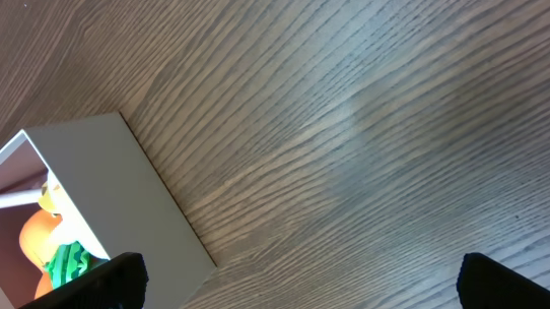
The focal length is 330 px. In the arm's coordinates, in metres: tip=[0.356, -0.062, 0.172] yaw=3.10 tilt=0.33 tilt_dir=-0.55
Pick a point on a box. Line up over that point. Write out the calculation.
Box: at (87, 148)
Where the gripper would land: (364, 137)
Offset right in the image: about -0.227 m
Offset up in the image: about -0.014 m
Image right, in the arm's axes = (cos(yaw), sin(yaw)) = (cos(3.10), sin(3.10)) = (-0.999, 0.042)
Image up, in the arm's axes = (-sin(yaw), cos(yaw)) = (-0.042, -0.999)
Move = offset right * image right + offset up * image up = -0.227 * (-0.999, 0.042) + (-0.014) * (-0.042, -0.999) = (0.227, 0.004) m
Goal = tip + move = (0.356, -0.062) + (0.227, 0.004) = (0.583, -0.058) m
Length of the move = sqrt(0.227^2 + 0.004^2) = 0.227 m
Lined up already (within 0.02 m)? 0.227 >= 0.02, so no
